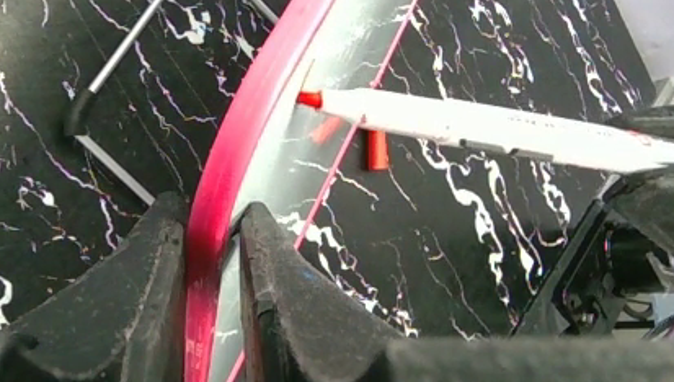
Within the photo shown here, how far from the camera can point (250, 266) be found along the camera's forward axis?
10.2 cm

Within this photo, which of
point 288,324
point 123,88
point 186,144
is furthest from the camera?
point 186,144

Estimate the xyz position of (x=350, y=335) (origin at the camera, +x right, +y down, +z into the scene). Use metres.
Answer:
(0.001, 0.016, 0.080)

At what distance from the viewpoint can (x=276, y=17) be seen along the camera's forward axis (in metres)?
0.44

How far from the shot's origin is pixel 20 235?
0.31 meters

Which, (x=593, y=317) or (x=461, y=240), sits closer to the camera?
(x=461, y=240)

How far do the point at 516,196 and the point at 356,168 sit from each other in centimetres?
18.4

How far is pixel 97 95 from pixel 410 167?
246mm

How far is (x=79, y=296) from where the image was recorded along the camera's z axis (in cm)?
8.8

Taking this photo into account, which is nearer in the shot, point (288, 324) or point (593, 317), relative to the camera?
point (288, 324)

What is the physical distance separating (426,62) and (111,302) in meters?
0.48

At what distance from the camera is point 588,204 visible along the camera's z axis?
683 millimetres

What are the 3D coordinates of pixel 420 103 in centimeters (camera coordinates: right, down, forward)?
(1.7, -1.8, 15.1)

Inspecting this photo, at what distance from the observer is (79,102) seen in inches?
13.08

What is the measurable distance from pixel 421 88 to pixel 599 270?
0.25 meters

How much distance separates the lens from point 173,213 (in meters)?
0.13

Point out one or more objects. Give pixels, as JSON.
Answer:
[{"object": "wire stand", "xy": [131, 36]}]

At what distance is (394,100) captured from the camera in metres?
0.15
